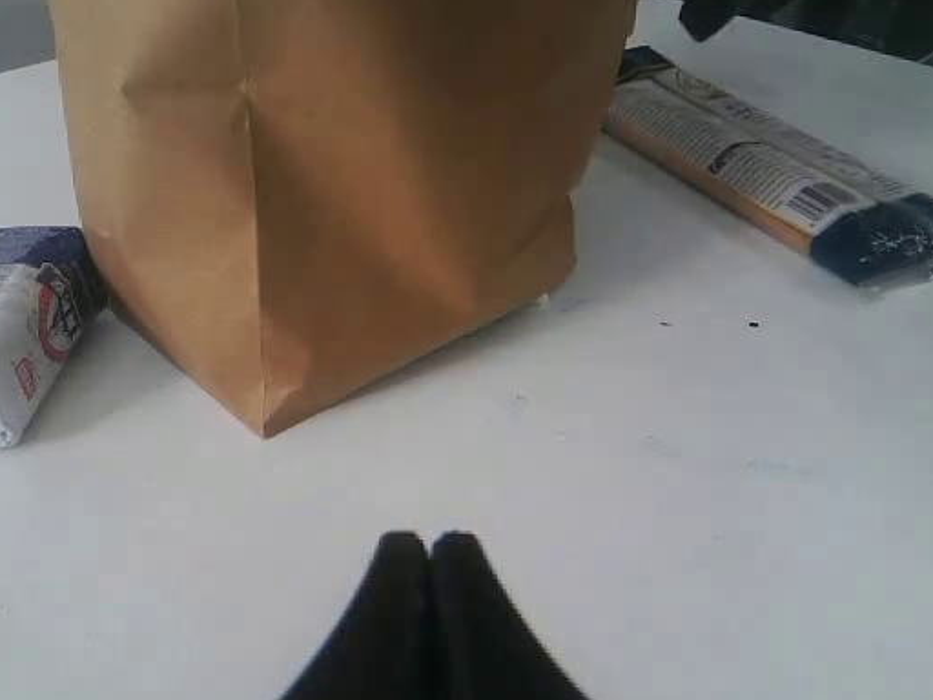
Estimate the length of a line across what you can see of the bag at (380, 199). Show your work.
Actual size ~ 21.4 cm
Opposite edges: (77, 199), (571, 199)
Size in pixels = 571 - 77 = 494 px
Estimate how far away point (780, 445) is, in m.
0.37
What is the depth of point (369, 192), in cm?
32.8
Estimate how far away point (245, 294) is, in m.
0.34
